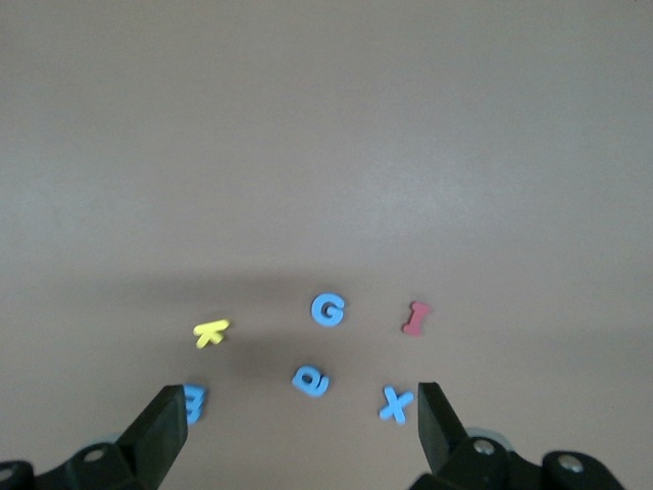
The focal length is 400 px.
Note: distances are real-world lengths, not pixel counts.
How long would a straight line from the point at column 29, row 140 to the point at column 500, row 185 be? -> 47.1 centimetres
How far off is the point at column 29, row 140 from whoever took this picture? -> 39.5 centimetres
Find the depth of the point at column 500, row 185. -> 37.9 centimetres
Need depth of the point at column 373, row 47 from the camera. -> 37.9 centimetres
What's the depth of the point at column 576, row 254 in this frame? -> 37.8 centimetres
